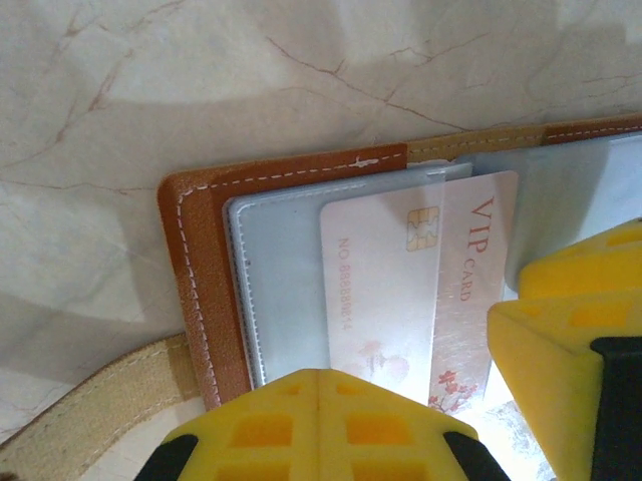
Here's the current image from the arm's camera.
Q: Not the pixel distance, the real one: how far is the spot at column 109, row 408 from the spot at column 448, row 168? Round it.
A: Approximately 10 cm.
Q: What distance is the spot at column 79, row 280 from the camera at? Round it.
A: Approximately 8 cm.
Q: What's the camera's distance to the spot at column 109, row 428? Round it.
A: Approximately 10 cm.
Q: distance from camera to the spot at column 338, row 117? Round it.
A: Approximately 9 cm.
Q: Distance of the spot at column 338, row 117 relative to the spot at column 109, row 428? Round it.
A: Approximately 9 cm.
Q: What's the camera's distance to the spot at column 471, row 260? Round it.
A: Approximately 11 cm.
Q: Determine whether the spot at column 109, row 408 is located at a distance greater than 20 cm from the camera. (yes/no)
A: No.
Q: What is the depth value of the spot at column 590, row 269? Round it.
A: Approximately 10 cm.
